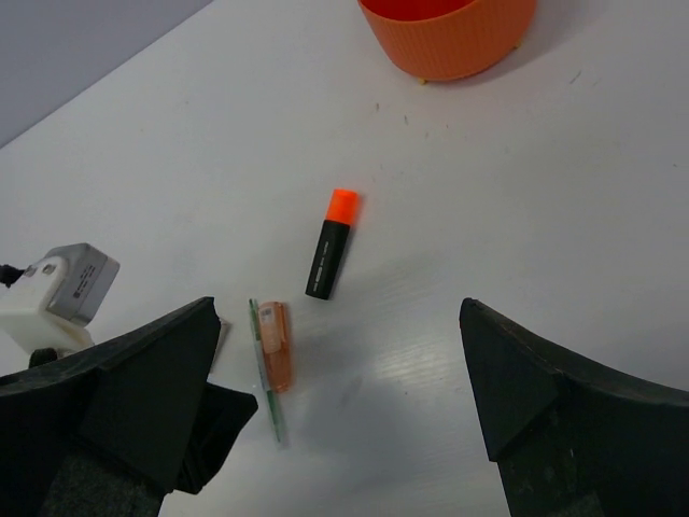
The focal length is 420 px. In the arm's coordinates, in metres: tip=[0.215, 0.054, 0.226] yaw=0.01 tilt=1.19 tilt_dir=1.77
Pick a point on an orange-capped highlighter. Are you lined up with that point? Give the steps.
Orange-capped highlighter: pixel (340, 215)
Going straight down, the gripper lands at: (464, 347)
Offset right in the image ≈ -0.102 m
Offset up in the image ≈ 0.121 m
Image right, in the arm's axes = (cos(yaw), sin(yaw)) = (cos(0.01), sin(0.01)) = (1.000, 0.010)
Image up, in the arm's axes = (-sin(yaw), cos(yaw)) = (-0.010, 1.000)
Move = offset right × image right + offset up × image up = -0.102 × (1.000, 0.010) + 0.121 × (-0.010, 1.000) = (-0.103, 0.120) m
New position = tip + move = (0.215, 0.054) + (-0.103, 0.120) = (0.112, 0.174) m
Length of the move = √((-0.103)² + 0.120²) = 0.158 m
Lined up (within 0.02 m)? 0.158 ≥ 0.02, so no
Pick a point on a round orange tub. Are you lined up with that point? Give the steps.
Round orange tub: pixel (441, 40)
Going straight down, the gripper lands at: (464, 347)
Offset right in the image ≈ 0.013 m (measured parallel to the ground, though from here the point appears left of the landing spot)
Offset up in the image ≈ 0.232 m
Image right, in the arm's axes = (cos(yaw), sin(yaw)) = (cos(0.01), sin(0.01)) = (1.000, 0.010)
Image up, in the arm's axes = (-sin(yaw), cos(yaw)) = (-0.010, 1.000)
Move = offset right × image right + offset up × image up = 0.013 × (1.000, 0.010) + 0.232 × (-0.010, 1.000) = (0.011, 0.232) m
New position = tip + move = (0.215, 0.054) + (0.011, 0.232) = (0.226, 0.286) m
Length of the move = √(0.011² + 0.232²) = 0.232 m
Lined up (within 0.02 m)? 0.232 ≥ 0.02, so no
